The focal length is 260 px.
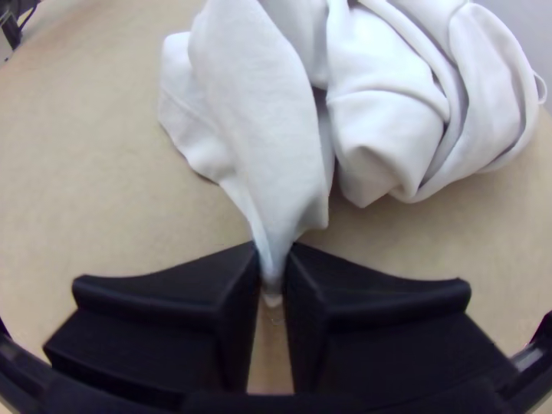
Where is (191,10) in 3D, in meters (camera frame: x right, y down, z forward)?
(-0.084, -0.190, 0.195)

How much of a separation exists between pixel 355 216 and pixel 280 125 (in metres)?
0.066

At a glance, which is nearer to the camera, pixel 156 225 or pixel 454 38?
pixel 454 38

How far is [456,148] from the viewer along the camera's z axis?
8.2cm

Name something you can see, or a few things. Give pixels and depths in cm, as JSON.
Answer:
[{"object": "t-shirt", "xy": [265, 130], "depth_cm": 8.5}]

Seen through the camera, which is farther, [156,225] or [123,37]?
[123,37]

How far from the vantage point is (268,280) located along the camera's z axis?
0.304ft

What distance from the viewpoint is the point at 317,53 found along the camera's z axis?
0.283 feet

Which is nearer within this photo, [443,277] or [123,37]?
[443,277]

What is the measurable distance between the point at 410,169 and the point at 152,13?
0.277 meters

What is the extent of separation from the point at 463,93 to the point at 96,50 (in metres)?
0.279

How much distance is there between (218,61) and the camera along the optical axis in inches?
3.27

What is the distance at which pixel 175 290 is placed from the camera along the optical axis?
47 millimetres

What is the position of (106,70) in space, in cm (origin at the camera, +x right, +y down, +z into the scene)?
(-13.9, -10.7, 16.0)

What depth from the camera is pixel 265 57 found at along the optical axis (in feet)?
0.258

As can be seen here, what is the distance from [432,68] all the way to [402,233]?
82 millimetres

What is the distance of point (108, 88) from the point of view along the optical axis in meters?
0.152

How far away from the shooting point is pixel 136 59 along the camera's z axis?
164mm
